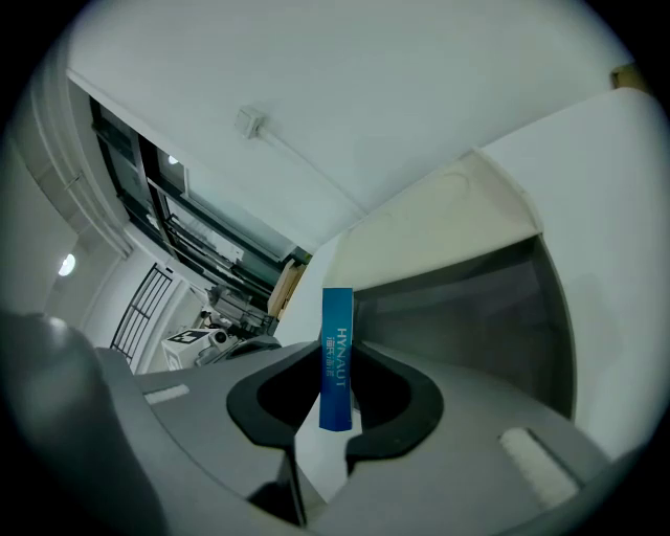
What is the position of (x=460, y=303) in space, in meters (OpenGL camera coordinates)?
(0.133, -0.042, -0.143)

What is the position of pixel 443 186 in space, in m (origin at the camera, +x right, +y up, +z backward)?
(0.120, 0.087, -0.148)

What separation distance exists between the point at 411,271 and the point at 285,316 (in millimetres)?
551

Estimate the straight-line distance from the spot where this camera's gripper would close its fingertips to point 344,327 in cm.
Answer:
1.7

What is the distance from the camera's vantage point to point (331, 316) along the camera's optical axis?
4.09 inches

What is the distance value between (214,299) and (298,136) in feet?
10.146

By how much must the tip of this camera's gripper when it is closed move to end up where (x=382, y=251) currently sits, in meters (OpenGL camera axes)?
(0.063, 0.068, -0.081)

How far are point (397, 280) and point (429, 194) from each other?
113 mm

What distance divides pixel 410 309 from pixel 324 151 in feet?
1.573

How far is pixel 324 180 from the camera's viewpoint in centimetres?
49.4

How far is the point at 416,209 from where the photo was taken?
0.173 metres

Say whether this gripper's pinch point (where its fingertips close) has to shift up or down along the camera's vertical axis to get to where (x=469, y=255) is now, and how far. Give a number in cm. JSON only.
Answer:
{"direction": "up", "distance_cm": 5.9}

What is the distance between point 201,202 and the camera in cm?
121.7

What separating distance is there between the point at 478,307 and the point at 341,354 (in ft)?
0.464

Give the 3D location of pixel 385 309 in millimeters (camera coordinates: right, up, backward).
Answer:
(72, -67, -221)

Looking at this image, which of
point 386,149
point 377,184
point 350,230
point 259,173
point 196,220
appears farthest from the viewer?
point 196,220

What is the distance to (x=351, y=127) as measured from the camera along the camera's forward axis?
1.144ft

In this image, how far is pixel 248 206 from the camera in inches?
25.45

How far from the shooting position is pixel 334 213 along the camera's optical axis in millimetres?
586

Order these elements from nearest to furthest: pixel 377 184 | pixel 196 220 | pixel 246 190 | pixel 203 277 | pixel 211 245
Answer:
pixel 377 184 < pixel 246 190 < pixel 196 220 < pixel 211 245 < pixel 203 277

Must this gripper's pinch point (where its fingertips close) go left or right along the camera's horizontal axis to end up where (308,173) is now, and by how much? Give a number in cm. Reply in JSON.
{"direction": "left", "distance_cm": 8.9}

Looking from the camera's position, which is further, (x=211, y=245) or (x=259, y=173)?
(x=211, y=245)

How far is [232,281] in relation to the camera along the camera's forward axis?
2.613 meters

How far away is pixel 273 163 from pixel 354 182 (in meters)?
0.292

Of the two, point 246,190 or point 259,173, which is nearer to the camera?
point 259,173

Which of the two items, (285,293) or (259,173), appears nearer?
(259,173)

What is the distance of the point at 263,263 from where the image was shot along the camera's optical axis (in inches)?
62.50
